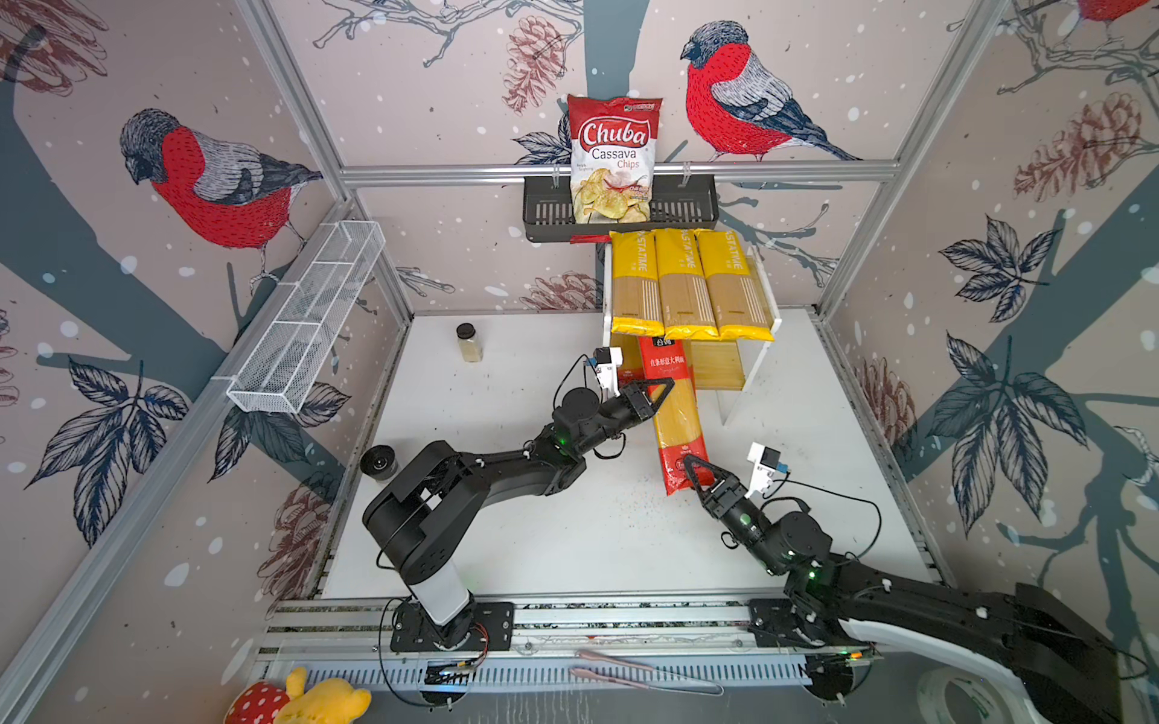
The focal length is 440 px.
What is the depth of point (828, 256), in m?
1.15
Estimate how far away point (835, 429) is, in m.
0.99
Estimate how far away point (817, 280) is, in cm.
121.1
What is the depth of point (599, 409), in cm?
66.0
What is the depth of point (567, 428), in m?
0.63
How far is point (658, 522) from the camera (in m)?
0.86
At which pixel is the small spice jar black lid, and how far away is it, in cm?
(471, 349), 108.9 cm
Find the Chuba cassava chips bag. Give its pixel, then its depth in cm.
(605, 191), 89.1 cm
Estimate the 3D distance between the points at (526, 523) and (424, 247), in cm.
72.3
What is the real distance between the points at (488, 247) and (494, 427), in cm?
45.8
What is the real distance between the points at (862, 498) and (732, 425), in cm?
37.5
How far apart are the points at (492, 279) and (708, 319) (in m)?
0.68
